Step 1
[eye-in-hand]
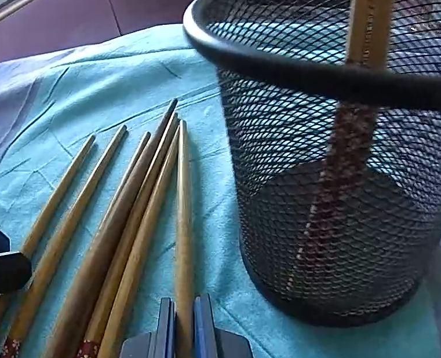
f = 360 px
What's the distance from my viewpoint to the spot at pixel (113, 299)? I'd estimate 133mm.
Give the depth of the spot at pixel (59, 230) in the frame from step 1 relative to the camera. Looks like 162mm.
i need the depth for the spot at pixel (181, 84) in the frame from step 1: Its depth is about 246mm.
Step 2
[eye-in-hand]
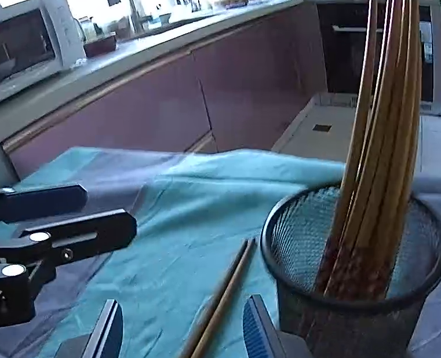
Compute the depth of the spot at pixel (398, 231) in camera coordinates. Close to 163mm.
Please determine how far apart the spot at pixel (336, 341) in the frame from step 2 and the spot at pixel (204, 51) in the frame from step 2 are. About 1220mm apart.
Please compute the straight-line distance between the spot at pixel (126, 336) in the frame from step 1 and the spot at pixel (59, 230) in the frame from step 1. It's about 69mm.
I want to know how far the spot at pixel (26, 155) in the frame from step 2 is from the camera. Its depth is about 678mm.
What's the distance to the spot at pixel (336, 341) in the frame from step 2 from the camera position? Around 141mm.
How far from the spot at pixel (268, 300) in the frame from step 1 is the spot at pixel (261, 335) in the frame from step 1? I get 14mm.
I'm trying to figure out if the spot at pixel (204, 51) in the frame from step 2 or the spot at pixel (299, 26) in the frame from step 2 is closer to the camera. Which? The spot at pixel (204, 51) in the frame from step 2, I think.
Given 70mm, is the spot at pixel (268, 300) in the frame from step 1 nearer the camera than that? no
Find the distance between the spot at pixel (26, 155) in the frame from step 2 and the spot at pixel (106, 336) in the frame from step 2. About 704mm.
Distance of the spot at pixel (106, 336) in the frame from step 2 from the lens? About 92mm from the camera.
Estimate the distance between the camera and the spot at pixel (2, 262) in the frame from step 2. Estimated at 111mm.
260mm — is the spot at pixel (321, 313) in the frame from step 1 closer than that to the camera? yes
